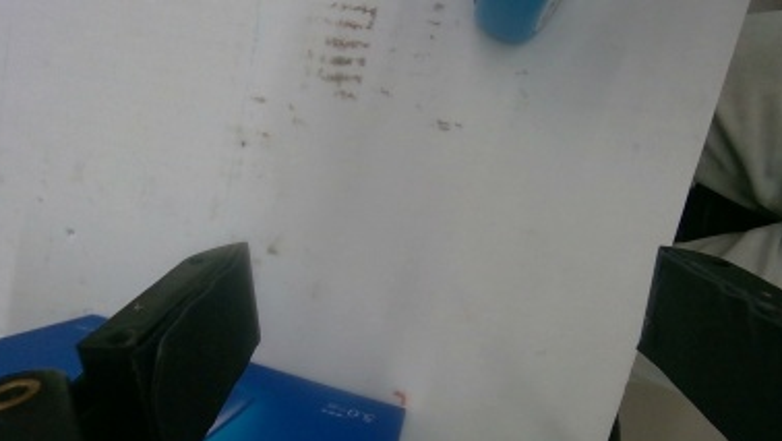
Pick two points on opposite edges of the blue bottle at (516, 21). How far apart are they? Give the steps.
True size ≈ 4.2 cm
Endpoints: (476, 21), (545, 21)
Apparent size = 545 - 476 = 69 px
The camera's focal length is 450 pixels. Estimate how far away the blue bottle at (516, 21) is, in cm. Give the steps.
Distance = focal length * true size / apparent size = 450 * 4.2 / 69 = 27.4 cm
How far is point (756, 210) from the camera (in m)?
0.461
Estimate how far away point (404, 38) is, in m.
0.291
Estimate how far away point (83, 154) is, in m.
0.320
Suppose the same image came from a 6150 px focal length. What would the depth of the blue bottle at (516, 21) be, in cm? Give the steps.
Distance = focal length * true size / apparent size = 6150 * 4.2 / 69 = 374.3 cm
